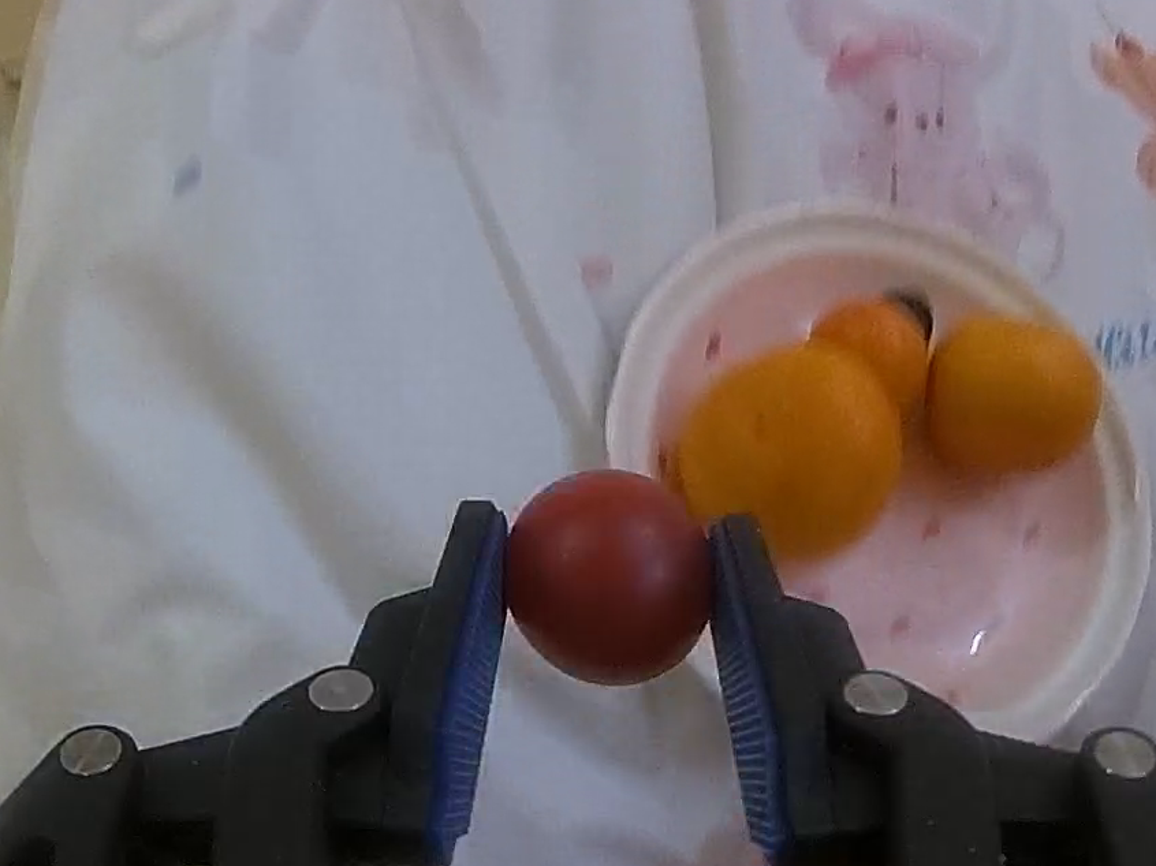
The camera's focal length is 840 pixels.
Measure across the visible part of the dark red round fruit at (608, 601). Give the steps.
Actual span ~ 3.2 cm
Edges: (608, 470), (608, 685)
Span in the image = 685 - 470 = 215 px
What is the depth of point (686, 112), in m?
0.313
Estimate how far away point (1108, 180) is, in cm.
33.6
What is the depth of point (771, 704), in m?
0.077
